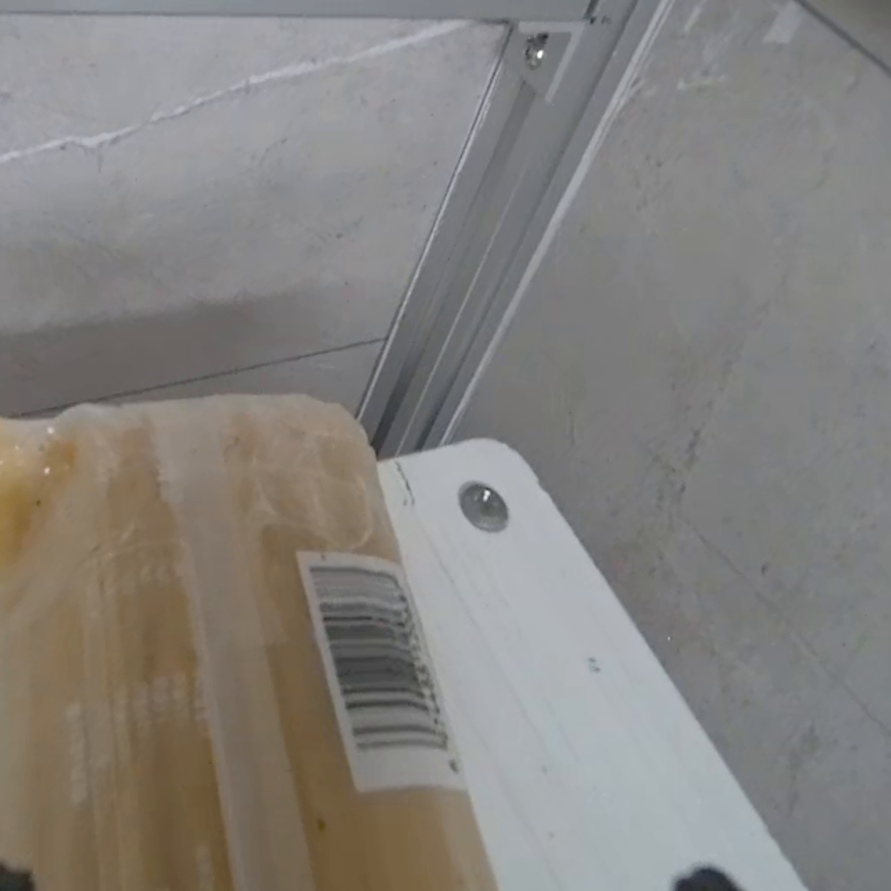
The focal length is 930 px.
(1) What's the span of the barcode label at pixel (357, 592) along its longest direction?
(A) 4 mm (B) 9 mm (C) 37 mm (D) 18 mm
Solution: C
